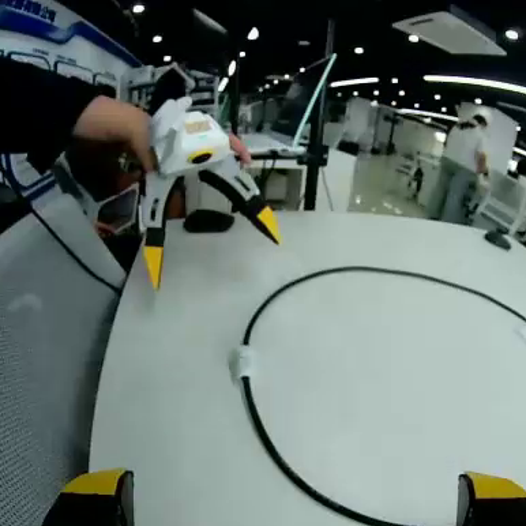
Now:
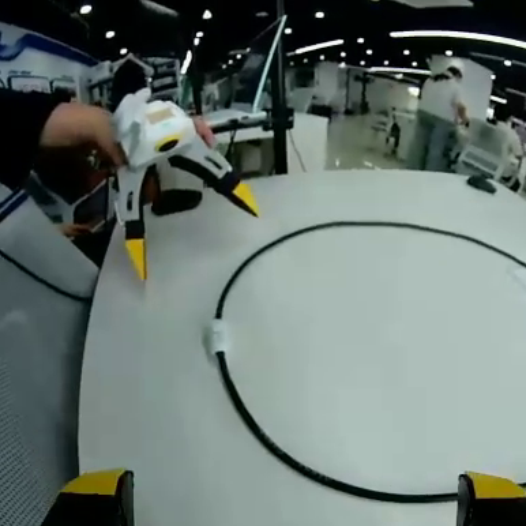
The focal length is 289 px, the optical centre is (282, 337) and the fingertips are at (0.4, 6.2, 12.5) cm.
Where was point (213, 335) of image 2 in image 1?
[240, 360]
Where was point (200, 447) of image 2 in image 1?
[218, 464]
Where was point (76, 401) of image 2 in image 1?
[94, 397]
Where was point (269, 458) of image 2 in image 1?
[283, 482]
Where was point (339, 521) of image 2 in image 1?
out of view
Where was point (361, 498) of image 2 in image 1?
[367, 525]
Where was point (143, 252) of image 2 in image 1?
[160, 262]
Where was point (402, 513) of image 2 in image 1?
out of view
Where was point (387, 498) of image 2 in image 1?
out of view
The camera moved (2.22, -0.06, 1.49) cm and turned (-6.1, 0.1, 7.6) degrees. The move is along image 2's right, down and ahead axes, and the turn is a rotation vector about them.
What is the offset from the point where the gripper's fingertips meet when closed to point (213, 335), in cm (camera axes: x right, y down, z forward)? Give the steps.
Match in image 1: (240, 360)
Lens distortion: small
Corrected for the turn = (240, 360) rotated by (6.1, -0.1, -7.6) degrees = (241, 335)
Shift in x = 241 - 213 = 28 px
Pixels from centre = 241 - 282 = -41 px
Depth = (focal length × move right - pixels from centre × move ahead) / shift = (289 × 2.22 - (-41) × 1.49) / 28 = (641.58 - (-61.09)) / 28 = 702.67 / 28 = 25.1 cm
Right of the camera = (x - centre x) × depth / focal length = (213 - 282) × 25.1 / 289 = -6.0 cm
Down from the camera = (y - centre y) × depth / focal length = (335 - 337) × 25.1 / 289 = -0.2 cm
From the fingertips = (right, down, depth) - fingertips = (-6.0, -0.2, 25.1) - (0.4, 6.2, 12.5) = (-6.4, -6.4, 12.6) cm
Between the fingers? no
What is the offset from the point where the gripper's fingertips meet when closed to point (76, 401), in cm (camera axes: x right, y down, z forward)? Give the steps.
Match in image 1: (94, 397)
Lens distortion: too large to triangulate
Depth ≈ 23.5 cm
Right of the camera ≈ -21.0 cm
Down from the camera ≈ 6.6 cm
From the fingertips = (right, down, depth) - fingertips = (-21.0, 6.6, 23.5) - (0.4, 6.2, 12.5) = (-21.4, 0.4, 11.0) cm
Between the fingers? no
